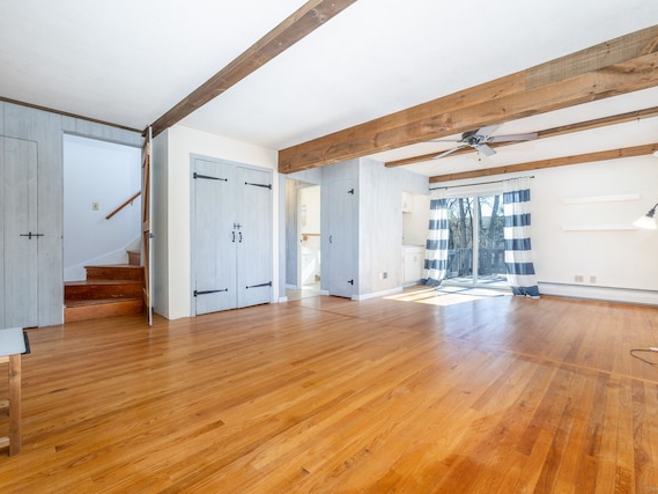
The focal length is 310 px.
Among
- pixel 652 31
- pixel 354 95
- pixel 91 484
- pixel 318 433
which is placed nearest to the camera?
pixel 91 484

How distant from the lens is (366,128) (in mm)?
3838

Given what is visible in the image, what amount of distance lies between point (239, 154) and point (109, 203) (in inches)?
113

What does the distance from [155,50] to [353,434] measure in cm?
298

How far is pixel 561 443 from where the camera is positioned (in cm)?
153

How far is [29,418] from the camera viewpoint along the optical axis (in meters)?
1.79

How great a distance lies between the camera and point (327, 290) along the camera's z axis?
5.86 meters

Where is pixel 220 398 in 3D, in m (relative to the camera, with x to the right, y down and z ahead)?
(-0.69, 0.96, 2.02)

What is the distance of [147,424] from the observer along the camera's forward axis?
1.74 m

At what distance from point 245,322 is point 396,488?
117 inches

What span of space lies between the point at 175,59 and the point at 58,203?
247 cm

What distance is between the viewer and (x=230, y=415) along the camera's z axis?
182 centimetres

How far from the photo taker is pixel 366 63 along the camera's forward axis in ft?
8.32

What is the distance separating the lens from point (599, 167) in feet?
16.8

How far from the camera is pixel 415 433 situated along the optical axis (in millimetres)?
1629

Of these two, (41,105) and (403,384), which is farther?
(41,105)

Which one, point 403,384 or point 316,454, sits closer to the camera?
point 316,454

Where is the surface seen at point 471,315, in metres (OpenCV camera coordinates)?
(1.93, 0.92, 4.20)

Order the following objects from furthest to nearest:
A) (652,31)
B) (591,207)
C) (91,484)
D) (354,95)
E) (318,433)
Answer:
1. (591,207)
2. (354,95)
3. (652,31)
4. (318,433)
5. (91,484)

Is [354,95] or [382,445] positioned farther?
[354,95]

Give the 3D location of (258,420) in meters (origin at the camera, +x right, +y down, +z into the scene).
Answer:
(-0.39, 0.96, 1.76)

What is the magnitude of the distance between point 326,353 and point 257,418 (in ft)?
3.60

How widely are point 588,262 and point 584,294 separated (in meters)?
0.56
